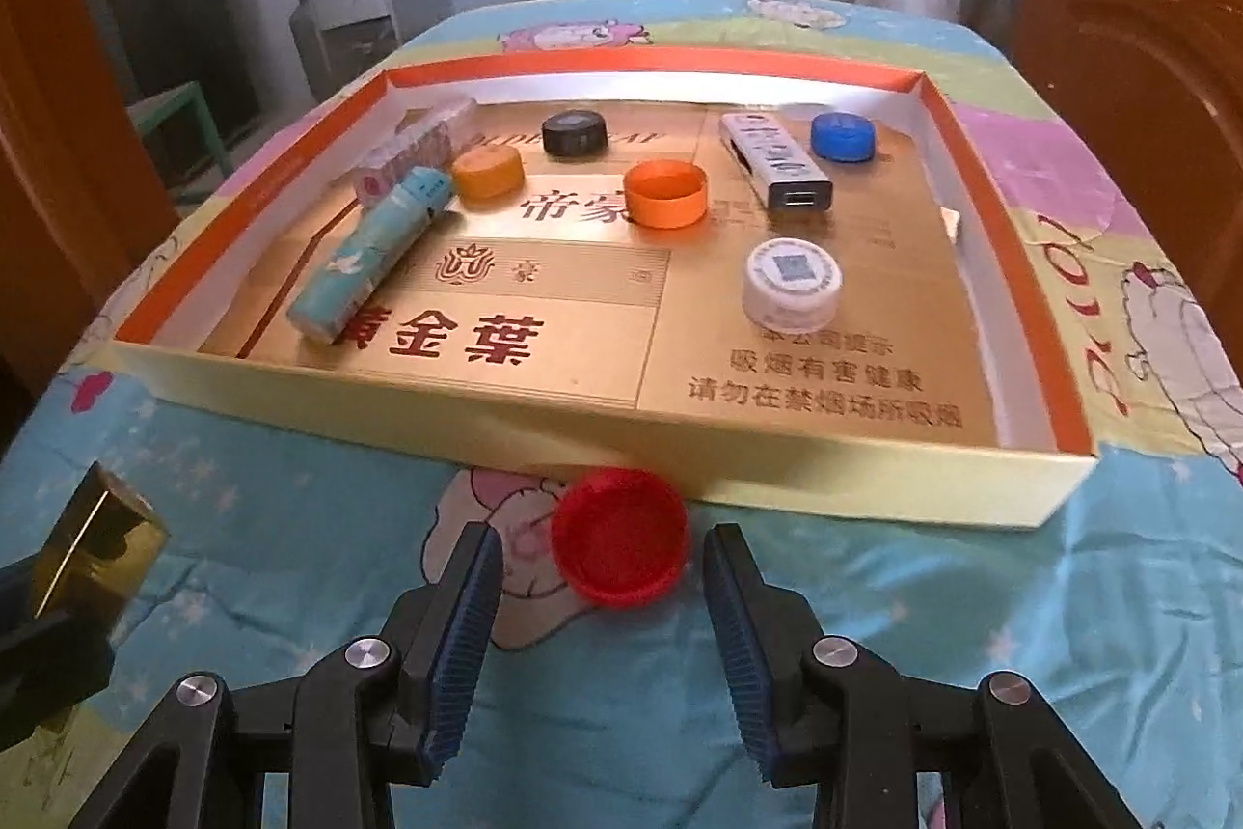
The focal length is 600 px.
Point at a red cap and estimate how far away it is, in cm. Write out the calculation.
Position in the image: (620, 526)
Endpoints: (550, 538), (688, 538)
Size in the image = 688 - 550 = 138 px
True size ≈ 3.0 cm
Depth = focal length × true size / size in the image = 600 × 3.0 / 138 = 13.0 cm
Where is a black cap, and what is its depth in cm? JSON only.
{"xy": [572, 134], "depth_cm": 24.6}
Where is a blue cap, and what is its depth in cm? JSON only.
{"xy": [846, 139], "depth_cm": 22.5}
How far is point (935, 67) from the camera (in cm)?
33.6
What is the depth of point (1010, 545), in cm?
11.7
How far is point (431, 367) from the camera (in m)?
0.176
